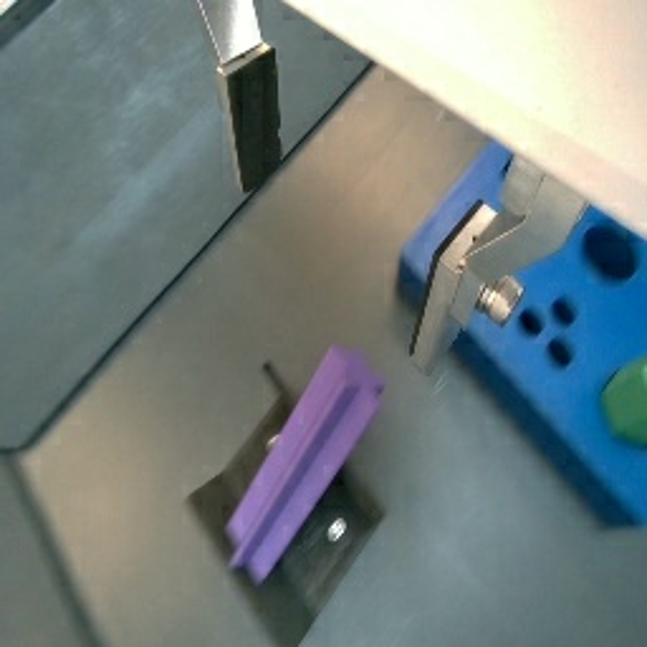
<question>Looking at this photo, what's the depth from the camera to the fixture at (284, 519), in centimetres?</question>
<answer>28 centimetres</answer>
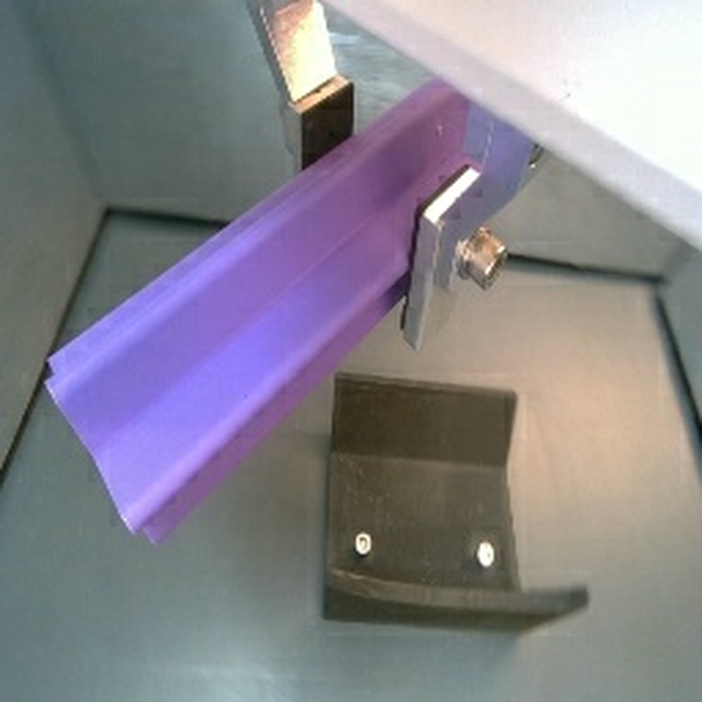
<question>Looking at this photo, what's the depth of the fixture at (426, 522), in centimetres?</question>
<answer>27 centimetres</answer>
